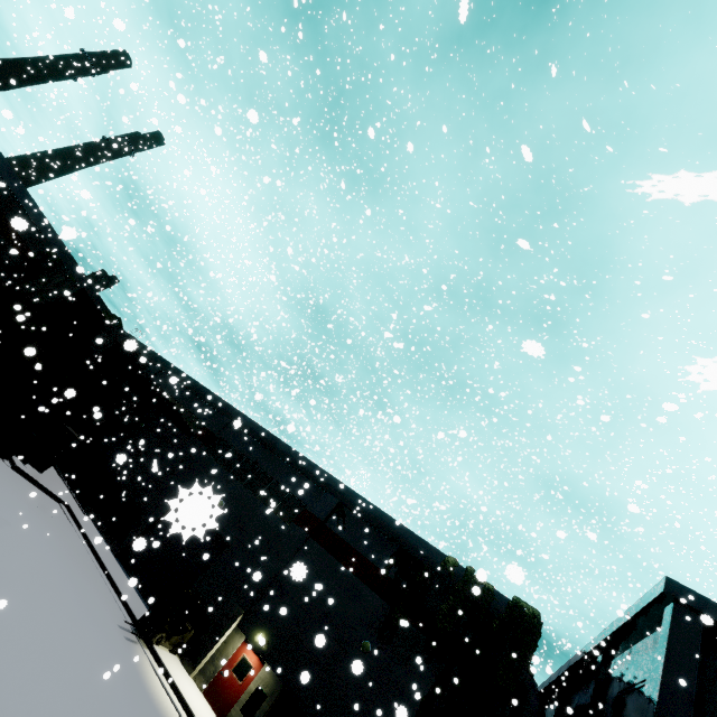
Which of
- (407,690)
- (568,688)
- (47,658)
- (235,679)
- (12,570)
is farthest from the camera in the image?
(568,688)

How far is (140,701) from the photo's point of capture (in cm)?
1127

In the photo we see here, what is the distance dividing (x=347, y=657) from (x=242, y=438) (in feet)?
48.3

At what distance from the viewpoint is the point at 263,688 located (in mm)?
15211

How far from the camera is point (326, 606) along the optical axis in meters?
17.2

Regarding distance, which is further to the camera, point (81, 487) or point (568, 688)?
point (568, 688)

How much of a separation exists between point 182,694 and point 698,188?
19.7 metres

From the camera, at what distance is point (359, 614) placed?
1677 cm

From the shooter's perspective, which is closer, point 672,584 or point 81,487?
point 672,584

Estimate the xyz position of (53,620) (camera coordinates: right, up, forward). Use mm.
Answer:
(-9068, -7770, 10648)

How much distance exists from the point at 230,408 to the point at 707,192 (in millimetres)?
29720

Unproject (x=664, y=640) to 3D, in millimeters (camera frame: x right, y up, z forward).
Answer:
(12653, -11636, 14805)

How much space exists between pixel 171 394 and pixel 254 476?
12358 millimetres

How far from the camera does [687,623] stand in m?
14.9

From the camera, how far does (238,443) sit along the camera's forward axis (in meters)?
25.5

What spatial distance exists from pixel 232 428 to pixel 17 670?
18872 millimetres

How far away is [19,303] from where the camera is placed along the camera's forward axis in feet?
73.7

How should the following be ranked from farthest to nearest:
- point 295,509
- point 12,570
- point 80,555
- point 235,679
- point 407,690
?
point 295,509, point 80,555, point 235,679, point 407,690, point 12,570

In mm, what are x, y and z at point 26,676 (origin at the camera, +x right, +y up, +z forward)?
(-7398, -7074, 7984)

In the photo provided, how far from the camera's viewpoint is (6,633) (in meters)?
8.49

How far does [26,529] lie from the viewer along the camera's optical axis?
45.8ft

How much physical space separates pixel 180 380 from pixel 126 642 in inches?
822

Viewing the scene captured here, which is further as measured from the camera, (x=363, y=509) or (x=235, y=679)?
(x=363, y=509)
